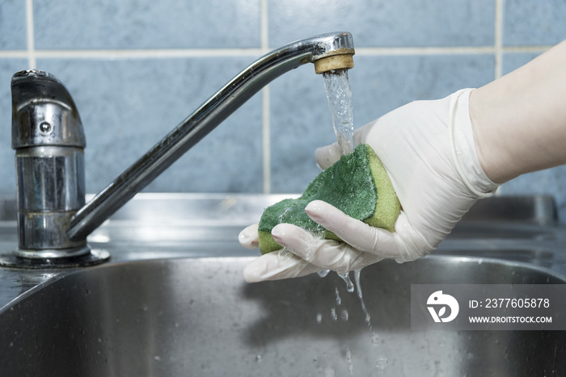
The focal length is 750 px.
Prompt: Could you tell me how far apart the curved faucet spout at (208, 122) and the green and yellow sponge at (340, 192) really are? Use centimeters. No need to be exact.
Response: 10 cm or so.

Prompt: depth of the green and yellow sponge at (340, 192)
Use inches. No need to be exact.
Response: Depth: 20 in.

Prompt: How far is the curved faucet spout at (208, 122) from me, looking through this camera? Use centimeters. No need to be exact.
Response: The depth is 51 cm.

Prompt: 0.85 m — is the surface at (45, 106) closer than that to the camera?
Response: Yes

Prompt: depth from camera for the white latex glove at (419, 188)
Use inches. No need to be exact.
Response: The camera is 19 in from the white latex glove at (419, 188).

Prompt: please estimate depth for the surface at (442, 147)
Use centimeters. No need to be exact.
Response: 48 cm.

